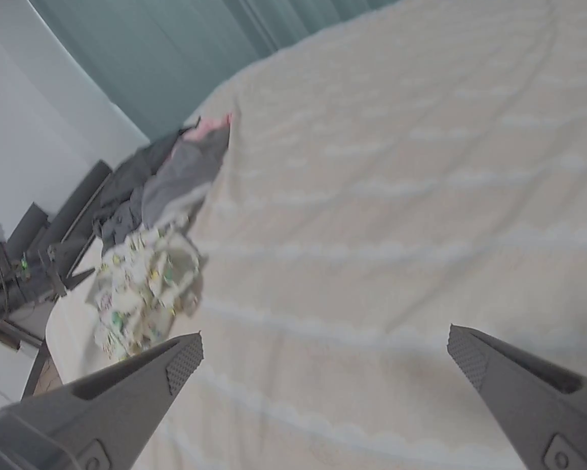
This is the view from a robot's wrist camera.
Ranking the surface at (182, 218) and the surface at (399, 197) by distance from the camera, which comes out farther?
the surface at (182, 218)
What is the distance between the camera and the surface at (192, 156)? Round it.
around 0.52 metres
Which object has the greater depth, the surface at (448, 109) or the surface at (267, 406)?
the surface at (448, 109)
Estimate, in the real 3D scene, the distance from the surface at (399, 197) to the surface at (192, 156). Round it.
around 0.44 metres
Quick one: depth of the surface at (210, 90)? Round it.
around 1.70 metres
